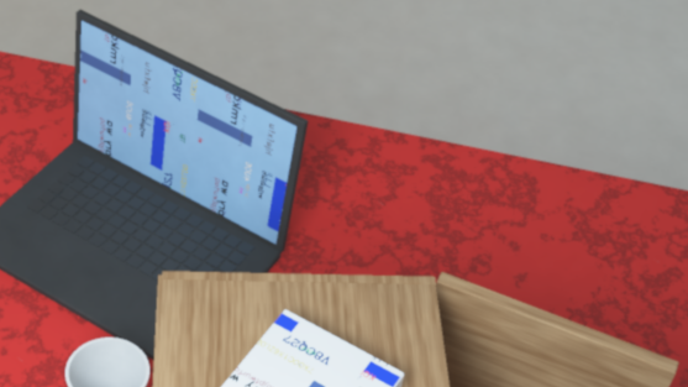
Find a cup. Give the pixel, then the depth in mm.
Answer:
(108, 382), 1358 mm

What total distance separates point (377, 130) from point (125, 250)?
401 mm

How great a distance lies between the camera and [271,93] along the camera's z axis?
9.763 feet

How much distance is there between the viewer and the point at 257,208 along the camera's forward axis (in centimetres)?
150.9

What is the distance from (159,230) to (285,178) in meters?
0.183

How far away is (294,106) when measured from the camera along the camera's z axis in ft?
9.683

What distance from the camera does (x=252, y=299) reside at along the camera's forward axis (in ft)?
3.729

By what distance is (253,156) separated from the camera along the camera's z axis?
146.8cm

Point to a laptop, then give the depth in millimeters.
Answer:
(147, 186), 1580 millimeters

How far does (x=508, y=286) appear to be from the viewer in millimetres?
1543

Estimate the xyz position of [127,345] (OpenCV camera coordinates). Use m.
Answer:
(-0.229, 0.161, 1.319)

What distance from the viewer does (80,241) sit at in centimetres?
150.6

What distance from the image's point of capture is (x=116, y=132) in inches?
61.80

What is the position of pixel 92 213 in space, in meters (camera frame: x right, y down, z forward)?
(-0.310, 0.024, 1.538)
